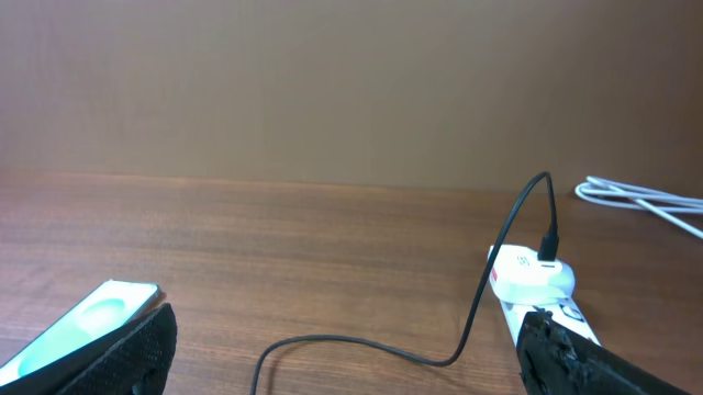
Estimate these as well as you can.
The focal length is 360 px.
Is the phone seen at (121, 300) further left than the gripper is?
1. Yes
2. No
1
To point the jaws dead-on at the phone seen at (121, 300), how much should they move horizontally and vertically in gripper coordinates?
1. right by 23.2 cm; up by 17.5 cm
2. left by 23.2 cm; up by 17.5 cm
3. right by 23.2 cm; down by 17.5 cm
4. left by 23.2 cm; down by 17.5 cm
4
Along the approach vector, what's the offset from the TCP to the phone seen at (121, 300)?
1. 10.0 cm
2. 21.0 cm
2
